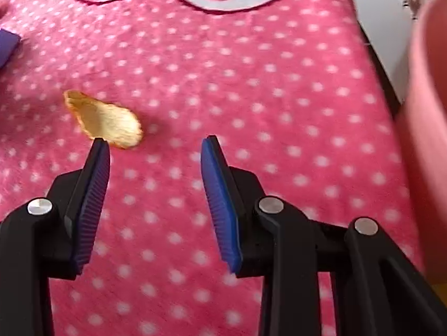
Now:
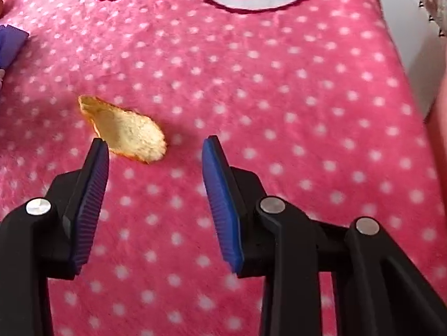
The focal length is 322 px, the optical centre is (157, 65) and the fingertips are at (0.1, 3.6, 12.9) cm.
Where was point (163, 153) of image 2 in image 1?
[139, 139]
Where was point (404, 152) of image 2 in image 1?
[367, 137]
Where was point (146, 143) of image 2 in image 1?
[124, 131]
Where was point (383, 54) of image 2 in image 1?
[349, 48]
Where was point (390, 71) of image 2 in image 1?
[355, 64]
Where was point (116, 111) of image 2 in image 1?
[99, 105]
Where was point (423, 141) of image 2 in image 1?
[386, 128]
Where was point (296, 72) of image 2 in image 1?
[265, 66]
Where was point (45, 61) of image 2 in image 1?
[35, 61]
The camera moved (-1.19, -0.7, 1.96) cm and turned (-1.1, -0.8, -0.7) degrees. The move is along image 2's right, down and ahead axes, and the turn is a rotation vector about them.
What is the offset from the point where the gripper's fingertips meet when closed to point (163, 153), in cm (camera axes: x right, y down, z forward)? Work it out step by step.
Match in image 1: (139, 139)
Lens distortion: small
Without the rotation = (139, 139) rotated by (1.1, 0.8, 0.7) degrees = (143, 132)
Shift in y = 132 - 153 = -21 px
Pixels from centre = 132 - 65 = 67 px
Depth = (focal length * move down - pixels from centre * move ahead) / shift = (322 * (-0.7) - 67 * 1.96) / (-21) = (-225.4 - 131.32) / (-21) = -356.72 / (-21) = 17.0 cm
Right of the camera = (x - centre x) * depth / focal length = (163 - 157) * 17.0 / 322 = 0.3 cm
Down from the camera = (y - centre y) * depth / focal length = (153 - 65) * 17.0 / 322 = 4.6 cm
Offset = (right, down, depth) - fingertips = (0.3, 4.6, 17.0) - (0.1, 3.6, 12.9) = (0.2, 1.0, 4.1) cm
If I closed now, would that point be between the fingertips? no
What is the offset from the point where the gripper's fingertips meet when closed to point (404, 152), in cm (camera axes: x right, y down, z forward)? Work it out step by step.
Match in image 1: (367, 137)
Lens distortion: too large to triangulate
Depth by eye ≈ 12.9 cm
Right of the camera ≈ 13.2 cm
Down from the camera ≈ 4.6 cm
Offset = (right, down, depth) - fingertips = (13.2, 4.6, 12.9) - (0.1, 3.6, 12.9) = (13.1, 1.0, 0.0) cm
If I closed now, would that point be between the fingertips? no
